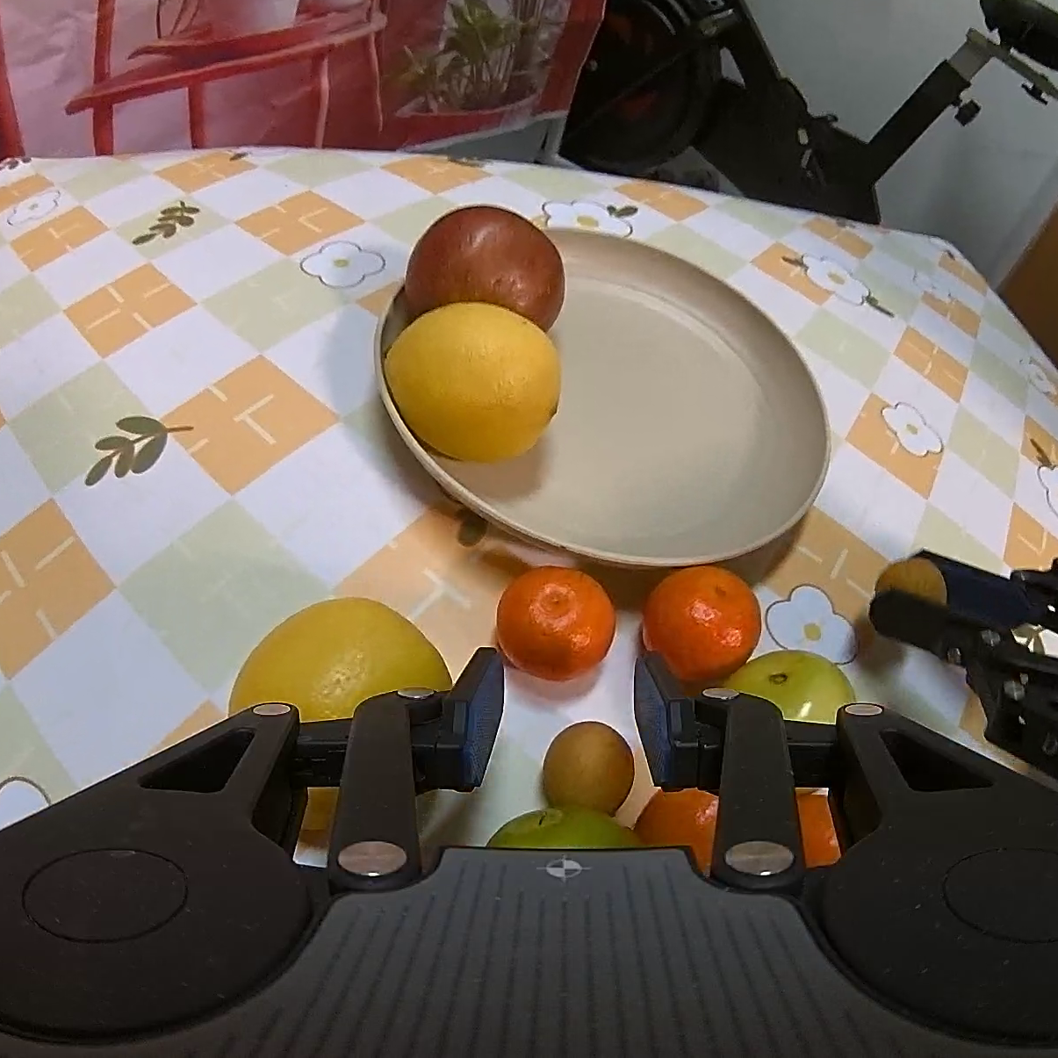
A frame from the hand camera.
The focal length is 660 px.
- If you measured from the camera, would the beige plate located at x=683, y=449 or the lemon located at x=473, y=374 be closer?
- The lemon.
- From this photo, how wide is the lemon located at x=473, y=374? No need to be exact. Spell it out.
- Sixty millimetres.
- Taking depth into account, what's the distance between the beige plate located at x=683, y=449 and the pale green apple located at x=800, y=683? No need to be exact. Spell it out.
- One hundred twenty-three millimetres.
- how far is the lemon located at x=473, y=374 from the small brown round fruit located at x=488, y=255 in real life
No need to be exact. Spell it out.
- Fifty-seven millimetres.
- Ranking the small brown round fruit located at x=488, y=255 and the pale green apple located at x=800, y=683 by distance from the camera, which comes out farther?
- The small brown round fruit.
